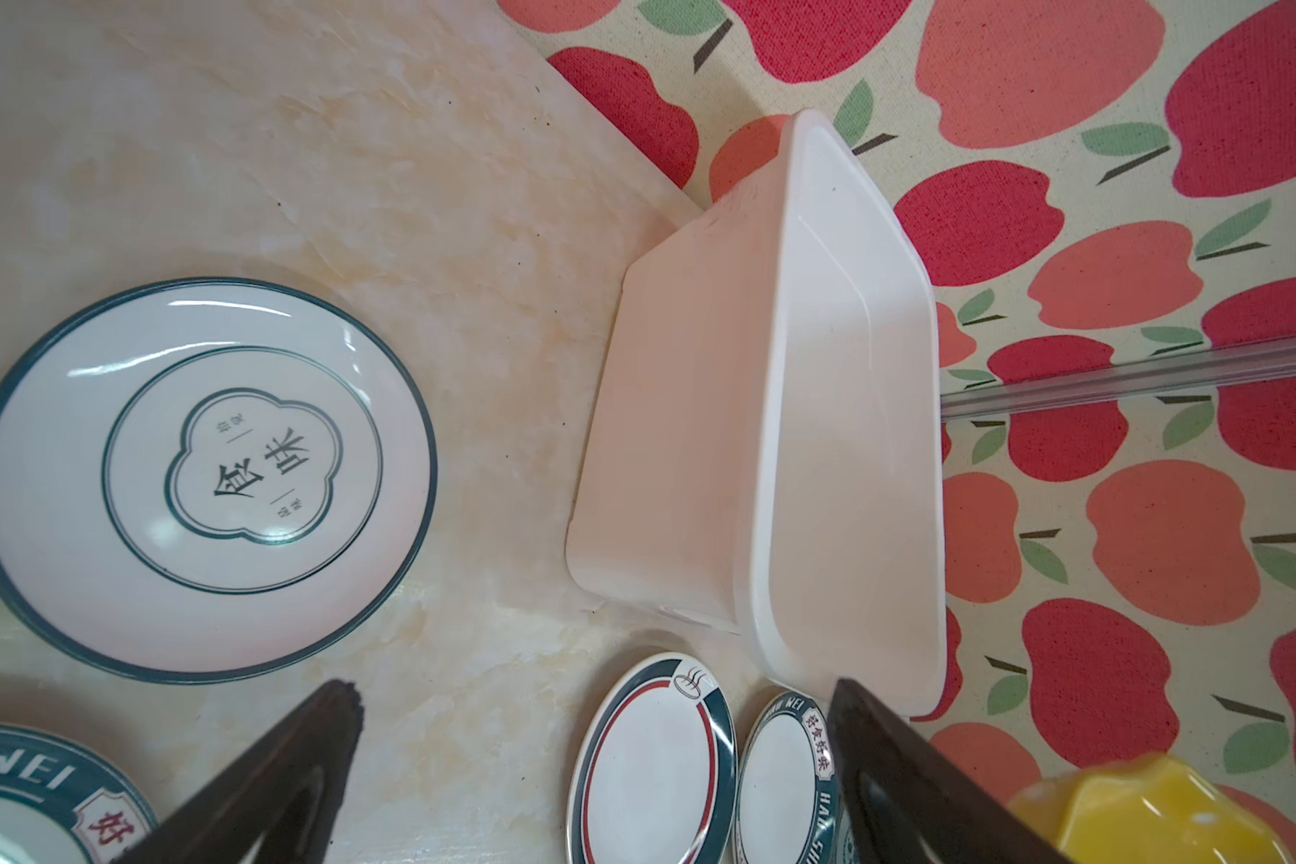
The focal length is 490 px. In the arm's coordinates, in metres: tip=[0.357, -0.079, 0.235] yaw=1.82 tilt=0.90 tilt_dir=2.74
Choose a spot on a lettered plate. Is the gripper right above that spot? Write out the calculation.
Lettered plate: at (15, 800)
Where the gripper would land: (343, 598)
Error right in the image ≈ -0.110 m
Error up in the image ≈ -0.062 m
Image right, in the arm's axes = (cos(yaw), sin(yaw)) = (cos(1.82), sin(1.82)) = (-0.247, 0.969)
Image up, in the arm's axes = (-sin(yaw), cos(yaw)) = (-0.969, -0.247)
Move = error right * image right + error up * image up = -0.110 * (-0.247, 0.969) + (-0.062) * (-0.969, -0.247) = (0.087, -0.091) m
Goal = tip + move = (0.357, -0.079) + (0.087, -0.091) = (0.444, -0.170) m
Distance to move = sqrt(0.087^2 + (-0.091)^2) = 0.126 m
Lined up (within 0.02 m)? 0.126 >= 0.02, so no
